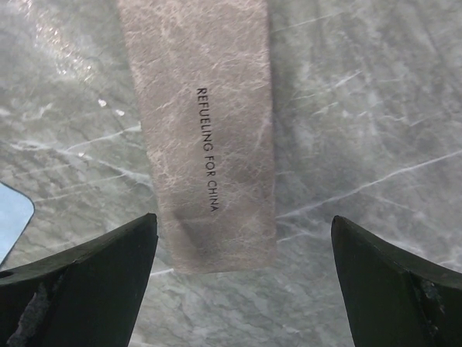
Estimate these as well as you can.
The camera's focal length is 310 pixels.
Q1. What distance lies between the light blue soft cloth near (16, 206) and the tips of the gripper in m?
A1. 0.15

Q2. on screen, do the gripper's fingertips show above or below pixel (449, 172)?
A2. Below

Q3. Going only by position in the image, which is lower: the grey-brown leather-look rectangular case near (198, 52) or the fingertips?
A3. The fingertips

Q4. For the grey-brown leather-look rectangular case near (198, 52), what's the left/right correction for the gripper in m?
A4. 0.02 left

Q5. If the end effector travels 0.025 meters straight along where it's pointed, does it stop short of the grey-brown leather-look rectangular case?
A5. Yep

